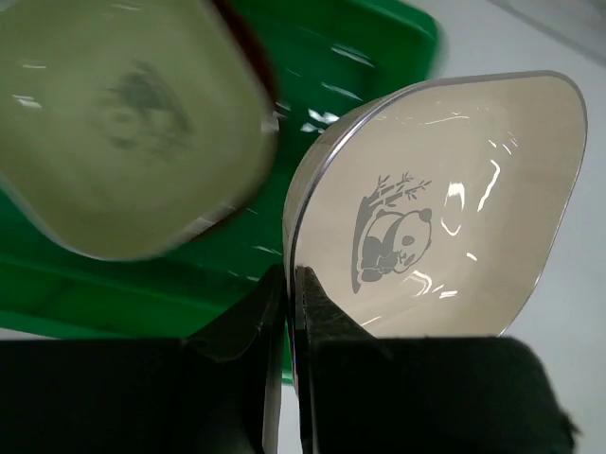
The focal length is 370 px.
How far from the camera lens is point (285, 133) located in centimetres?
26.8

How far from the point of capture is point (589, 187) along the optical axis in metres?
0.316

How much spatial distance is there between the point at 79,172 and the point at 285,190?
0.449 feet

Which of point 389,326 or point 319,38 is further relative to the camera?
point 319,38

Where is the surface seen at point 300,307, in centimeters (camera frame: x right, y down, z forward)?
(-0.1, 2.0, 9.8)

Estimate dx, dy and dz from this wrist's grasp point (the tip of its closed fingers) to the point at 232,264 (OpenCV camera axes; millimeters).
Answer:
(-50, 8, 135)

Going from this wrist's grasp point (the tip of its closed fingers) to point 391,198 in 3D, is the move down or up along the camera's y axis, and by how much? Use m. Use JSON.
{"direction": "up", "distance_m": 0.031}

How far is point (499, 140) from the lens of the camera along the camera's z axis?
0.171m

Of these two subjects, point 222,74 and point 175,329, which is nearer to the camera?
point 222,74

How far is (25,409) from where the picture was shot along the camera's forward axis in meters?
0.030

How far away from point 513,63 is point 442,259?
0.193 metres

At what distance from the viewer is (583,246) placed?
0.328 m

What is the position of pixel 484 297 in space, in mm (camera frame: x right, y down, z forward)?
(96, 35, 199)

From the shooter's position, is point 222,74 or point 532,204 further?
point 222,74

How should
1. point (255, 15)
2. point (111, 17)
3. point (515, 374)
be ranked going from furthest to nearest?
point (255, 15) > point (111, 17) > point (515, 374)

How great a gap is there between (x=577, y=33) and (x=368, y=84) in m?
0.175

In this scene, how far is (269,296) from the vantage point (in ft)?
0.349

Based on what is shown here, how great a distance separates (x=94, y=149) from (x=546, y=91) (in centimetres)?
25.0

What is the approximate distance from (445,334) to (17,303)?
0.253 meters

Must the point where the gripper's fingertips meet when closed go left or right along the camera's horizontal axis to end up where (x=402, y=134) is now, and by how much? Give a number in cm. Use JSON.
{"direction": "right", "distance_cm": 4.5}

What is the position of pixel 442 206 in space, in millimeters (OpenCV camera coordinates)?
(67, -13, 181)

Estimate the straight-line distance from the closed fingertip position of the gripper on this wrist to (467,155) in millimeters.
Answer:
99

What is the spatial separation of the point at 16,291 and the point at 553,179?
31.7 centimetres

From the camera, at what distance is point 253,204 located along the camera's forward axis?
27.7 cm

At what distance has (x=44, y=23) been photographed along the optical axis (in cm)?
22.1

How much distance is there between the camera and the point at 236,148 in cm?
24.1

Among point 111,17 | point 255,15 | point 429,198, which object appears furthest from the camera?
point 255,15
